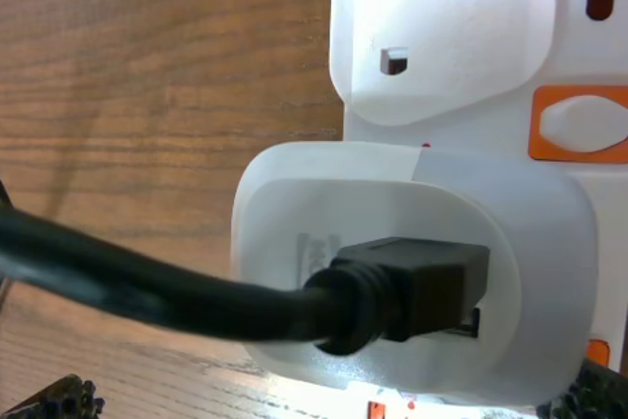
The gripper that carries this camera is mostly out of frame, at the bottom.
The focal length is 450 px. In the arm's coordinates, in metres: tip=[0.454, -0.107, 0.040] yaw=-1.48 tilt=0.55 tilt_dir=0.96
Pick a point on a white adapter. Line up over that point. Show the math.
White adapter: pixel (409, 199)
Spot straight below the gripper: (364, 334)
Gap right in the image ≈ 0.025 m
Gap up in the image ≈ 0.043 m
Image right, in the arm's axes = (cos(yaw), sin(yaw)) = (cos(-1.48), sin(-1.48)) = (0.091, -0.996)
Image up, in the arm's axes = (-sin(yaw), cos(yaw)) = (0.996, 0.091)
Move = gap right · image right + gap up · image up = 0.025 · (0.091, -0.996) + 0.043 · (0.996, 0.091) = (0.045, -0.021) m
Goal = tip + move = (0.454, -0.107) + (0.045, -0.021) = (0.499, -0.128) m
Distance to move = √(0.045² + (-0.021)²) = 0.050 m
Lined up before moving (within 0.02 m)? 0.050 ≥ 0.02, so no
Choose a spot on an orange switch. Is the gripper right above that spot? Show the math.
Orange switch: pixel (587, 123)
Spot straight below the gripper: (364, 334)
Gap right in the image ≈ 0.055 m
Gap up in the image ≈ 0.058 m
Image right, in the arm's axes = (cos(yaw), sin(yaw)) = (cos(-1.48), sin(-1.48)) = (0.091, -0.996)
Image up, in the arm's axes = (-sin(yaw), cos(yaw)) = (0.996, 0.091)
Move = gap right · image right + gap up · image up = 0.055 · (0.091, -0.996) + 0.058 · (0.996, 0.091) = (0.063, -0.050) m
Goal = tip + move = (0.454, -0.107) + (0.063, -0.050) = (0.517, -0.157) m
Distance to move = √(0.063² + (-0.050)²) = 0.080 m
Lined up (within 0.02 m)? 0.080 ≥ 0.02, so no
